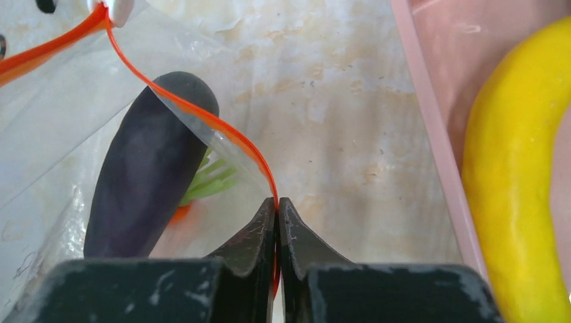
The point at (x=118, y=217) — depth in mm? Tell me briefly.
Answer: I'd estimate 166 mm.
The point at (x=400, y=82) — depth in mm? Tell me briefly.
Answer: I'd estimate 180 mm.
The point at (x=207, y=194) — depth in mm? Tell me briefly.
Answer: I'd estimate 239 mm.
